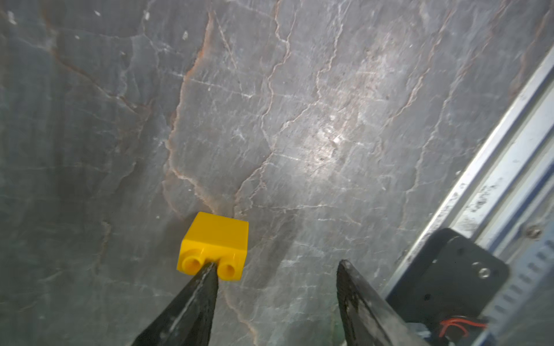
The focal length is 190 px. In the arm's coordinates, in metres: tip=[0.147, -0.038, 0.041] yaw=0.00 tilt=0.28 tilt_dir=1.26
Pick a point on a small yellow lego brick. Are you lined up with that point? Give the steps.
Small yellow lego brick: pixel (216, 237)
Spot straight below the gripper: (271, 236)
Gap right in the picture: about -0.029 m
Gap up in the picture: about 0.016 m
Picture right, in the arm's axes = (cos(yaw), sin(yaw)) = (cos(0.00), sin(0.00)) = (1.000, 0.000)
Picture up, in the arm's axes = (-sin(yaw), cos(yaw)) = (0.000, 1.000)
Move = gap right * picture right + gap up * picture up = -0.029 * (1.000, 0.000) + 0.016 * (0.000, 1.000) = (-0.029, 0.016) m
Target = tip + move = (0.147, -0.038) + (-0.029, 0.016) = (0.118, -0.022) m
Length of the move = sqrt((-0.029)^2 + 0.016^2) = 0.033 m
Lined up (within 0.02 m)? 0.033 >= 0.02, so no
